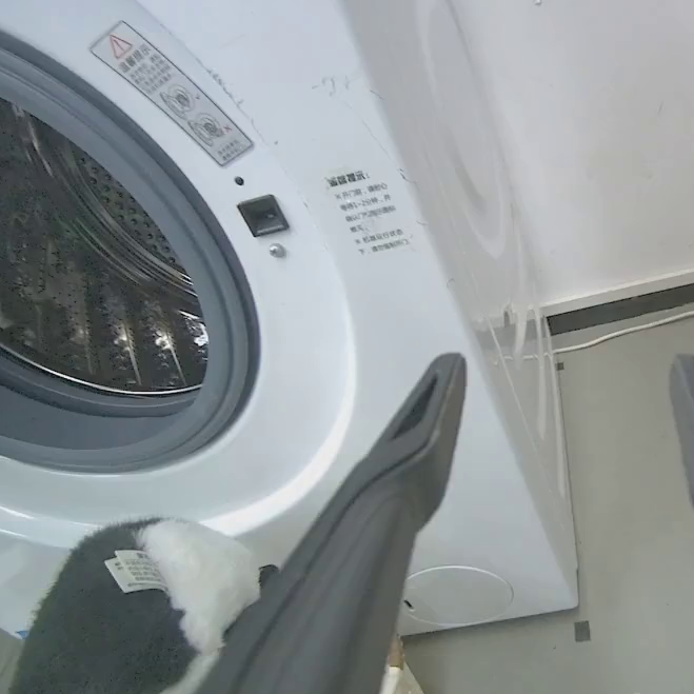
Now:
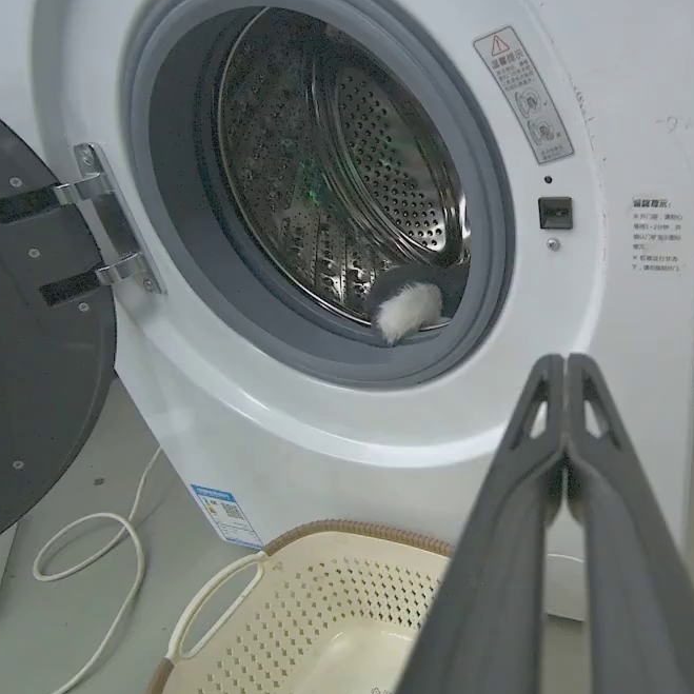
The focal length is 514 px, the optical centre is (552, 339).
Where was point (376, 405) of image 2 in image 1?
[176, 481]
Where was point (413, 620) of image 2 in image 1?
hidden
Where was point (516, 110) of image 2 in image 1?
[170, 112]
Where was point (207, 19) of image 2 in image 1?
out of view
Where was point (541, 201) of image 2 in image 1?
[242, 207]
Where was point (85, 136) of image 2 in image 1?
out of view
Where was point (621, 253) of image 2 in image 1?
[343, 240]
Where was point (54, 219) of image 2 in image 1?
out of view
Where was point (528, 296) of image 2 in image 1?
[279, 314]
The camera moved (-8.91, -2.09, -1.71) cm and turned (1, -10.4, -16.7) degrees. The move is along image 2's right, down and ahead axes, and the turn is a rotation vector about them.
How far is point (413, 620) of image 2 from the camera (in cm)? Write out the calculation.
Match in image 1: hidden, so can't triangulate
Depth by eye ~ 58.0 cm
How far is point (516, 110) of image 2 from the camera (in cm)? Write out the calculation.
Match in image 1: (170, 112)
Lens distortion: too large to triangulate
Depth by eye ~ 31.8 cm
